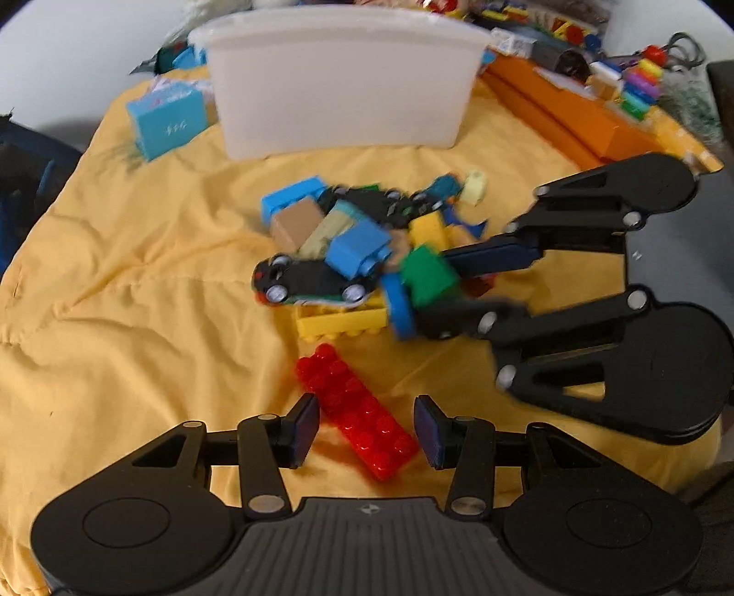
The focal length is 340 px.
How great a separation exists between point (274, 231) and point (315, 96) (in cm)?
14.5

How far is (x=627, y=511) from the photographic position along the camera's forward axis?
4.7 centimetres

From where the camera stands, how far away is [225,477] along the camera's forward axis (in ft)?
0.465

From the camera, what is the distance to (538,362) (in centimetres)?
11.1

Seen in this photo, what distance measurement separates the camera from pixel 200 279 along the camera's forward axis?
0.692 feet

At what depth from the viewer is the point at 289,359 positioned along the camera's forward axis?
18.4 cm

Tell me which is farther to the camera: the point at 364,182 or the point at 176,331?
the point at 364,182

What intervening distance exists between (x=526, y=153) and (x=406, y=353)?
31.7cm

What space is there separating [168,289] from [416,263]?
162mm

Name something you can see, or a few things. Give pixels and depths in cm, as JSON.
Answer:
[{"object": "wrinkled yellow cloth", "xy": [137, 293], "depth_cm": 19.9}, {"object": "light blue box", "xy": [167, 121], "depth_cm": 27.8}, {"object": "flat yellow studded plate", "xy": [339, 321], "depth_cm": 18.6}, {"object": "translucent white plastic tub", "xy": [339, 91], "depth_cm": 25.1}, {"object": "blue wheel", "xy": [398, 304], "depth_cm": 17.6}, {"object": "tan block", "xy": [296, 223], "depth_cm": 20.9}]

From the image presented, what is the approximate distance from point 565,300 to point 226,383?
23.4 centimetres

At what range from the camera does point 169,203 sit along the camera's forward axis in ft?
0.794

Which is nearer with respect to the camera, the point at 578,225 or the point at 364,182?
the point at 578,225

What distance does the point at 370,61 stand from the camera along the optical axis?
22.8cm

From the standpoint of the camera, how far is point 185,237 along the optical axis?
0.735 ft

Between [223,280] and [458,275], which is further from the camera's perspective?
[223,280]

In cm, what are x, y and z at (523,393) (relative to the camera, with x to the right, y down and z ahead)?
(5.6, 2.4, 11.2)

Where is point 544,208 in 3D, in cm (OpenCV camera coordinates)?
(9.0, -6.0, 15.0)
